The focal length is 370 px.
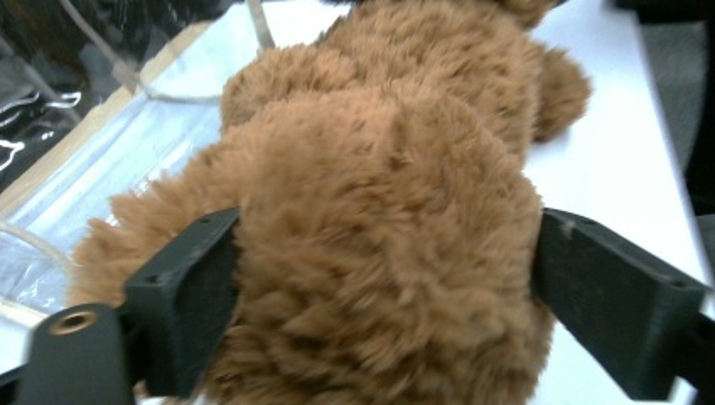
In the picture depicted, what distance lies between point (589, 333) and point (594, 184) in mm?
187

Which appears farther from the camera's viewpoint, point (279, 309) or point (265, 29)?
point (265, 29)

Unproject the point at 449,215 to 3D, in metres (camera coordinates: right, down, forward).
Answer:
(0.021, 0.003, 0.084)

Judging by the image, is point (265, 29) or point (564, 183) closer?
point (564, 183)

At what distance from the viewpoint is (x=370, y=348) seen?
7.5 centimetres

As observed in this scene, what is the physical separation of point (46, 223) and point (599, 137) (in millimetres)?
443

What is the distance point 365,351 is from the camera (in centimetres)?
7.5

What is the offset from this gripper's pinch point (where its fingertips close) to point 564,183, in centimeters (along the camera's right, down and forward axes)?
(12.3, -2.0, 12.1)

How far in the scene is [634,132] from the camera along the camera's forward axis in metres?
0.249

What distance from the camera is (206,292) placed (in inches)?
2.73

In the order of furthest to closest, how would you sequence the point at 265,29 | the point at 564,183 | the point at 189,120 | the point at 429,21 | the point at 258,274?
the point at 189,120 > the point at 265,29 > the point at 564,183 > the point at 429,21 > the point at 258,274

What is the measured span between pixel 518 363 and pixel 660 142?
0.780 feet

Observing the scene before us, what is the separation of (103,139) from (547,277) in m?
0.429

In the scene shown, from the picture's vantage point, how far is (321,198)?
0.084 m

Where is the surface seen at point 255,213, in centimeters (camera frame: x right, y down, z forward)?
(-2.4, 0.2, 8.5)

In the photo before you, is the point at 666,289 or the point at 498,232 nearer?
the point at 666,289

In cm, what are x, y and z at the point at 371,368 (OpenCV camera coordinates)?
(0.3, 3.4, 7.4)

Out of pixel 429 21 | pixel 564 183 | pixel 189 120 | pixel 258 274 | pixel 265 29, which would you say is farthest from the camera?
pixel 189 120

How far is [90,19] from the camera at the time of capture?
0.339 meters

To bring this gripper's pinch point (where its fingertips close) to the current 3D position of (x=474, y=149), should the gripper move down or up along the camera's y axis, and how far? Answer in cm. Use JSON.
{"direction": "up", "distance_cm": 2.1}

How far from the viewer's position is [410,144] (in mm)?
89

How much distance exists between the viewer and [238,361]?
0.251 feet

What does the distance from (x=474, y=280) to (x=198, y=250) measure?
0.192ft

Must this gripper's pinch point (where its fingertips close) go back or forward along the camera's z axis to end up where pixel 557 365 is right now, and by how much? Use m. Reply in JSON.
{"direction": "forward", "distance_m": 0.058}

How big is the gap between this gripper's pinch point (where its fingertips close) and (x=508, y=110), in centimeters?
8.8

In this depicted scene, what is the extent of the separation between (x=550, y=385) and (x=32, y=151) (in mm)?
479

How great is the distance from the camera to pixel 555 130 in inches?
9.69
